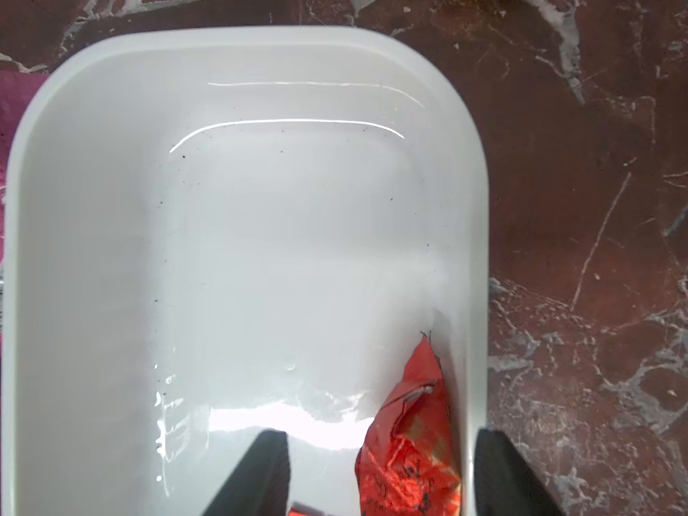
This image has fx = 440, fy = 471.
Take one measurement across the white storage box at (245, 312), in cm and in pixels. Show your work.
Physical size ≈ 16.3 cm
Opposite edges: (6, 312), (485, 312)
Size in pixels = 485 - 6 = 479 px
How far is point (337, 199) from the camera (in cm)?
20.1
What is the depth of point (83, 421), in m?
0.18
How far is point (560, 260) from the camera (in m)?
0.19
